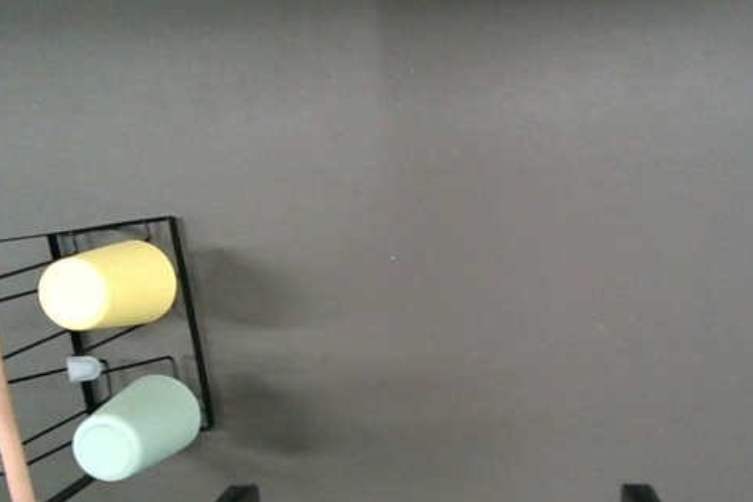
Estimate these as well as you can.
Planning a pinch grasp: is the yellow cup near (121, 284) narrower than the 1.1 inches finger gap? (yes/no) no
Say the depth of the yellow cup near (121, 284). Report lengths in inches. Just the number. 19.5
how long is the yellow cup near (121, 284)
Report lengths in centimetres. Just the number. 11.4
